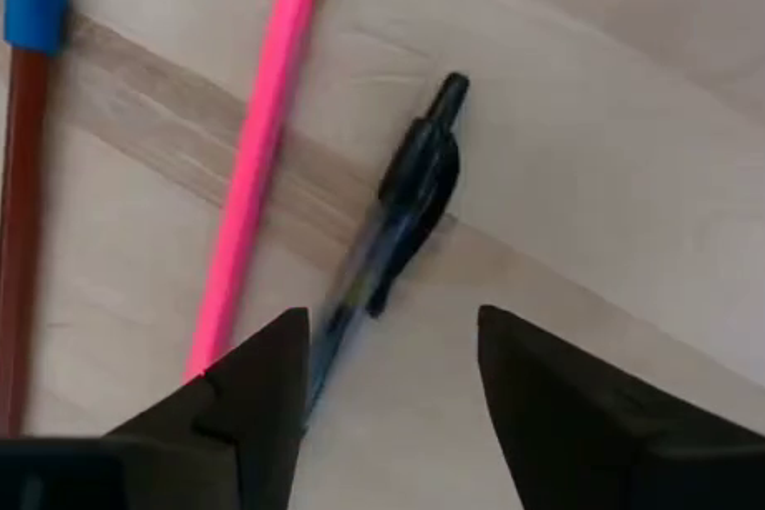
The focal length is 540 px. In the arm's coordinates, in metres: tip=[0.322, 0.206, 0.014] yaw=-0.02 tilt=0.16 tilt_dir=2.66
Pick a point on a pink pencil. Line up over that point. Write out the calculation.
Pink pencil: at (243, 165)
Going straight down, the gripper lands at: (396, 302)
Offset right in the image ≈ -0.033 m
Offset up in the image ≈ 0.030 m
Image right, in the arm's axes = (cos(yaw), sin(yaw)) = (cos(-0.02), sin(-0.02)) = (1.000, -0.020)
Image up, in the arm's axes = (-sin(yaw), cos(yaw)) = (0.020, 1.000)
Move = offset right · image right + offset up · image up = -0.033 · (1.000, -0.020) + 0.030 · (0.020, 1.000) = (-0.032, 0.031) m
New position = tip + move = (0.322, 0.206) + (-0.032, 0.031) = (0.290, 0.237) m
Length of the move = √((-0.032)² + 0.031²) = 0.045 m
Lined up to begin with (within 0.02 m)? 0.045 ≥ 0.02, so no
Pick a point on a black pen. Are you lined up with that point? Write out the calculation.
Black pen: at (389, 241)
Going straight down, the gripper lands at: (396, 302)
Offset right in the image ≈ -0.002 m
Offset up in the image ≈ 0.014 m
Image right, in the arm's axes = (cos(yaw), sin(yaw)) = (cos(-0.02), sin(-0.02)) = (1.000, -0.020)
Image up, in the arm's axes = (-sin(yaw), cos(yaw)) = (0.020, 1.000)
Move = offset right · image right + offset up · image up = -0.002 · (1.000, -0.020) + 0.014 · (0.020, 1.000) = (-0.002, 0.014) m
New position = tip + move = (0.322, 0.206) + (-0.002, 0.014) = (0.320, 0.220) m
Length of the move = √((-0.002)² + 0.014²) = 0.014 m
Lined up (within 0.02 m)? 0.014 < 0.02, so yes
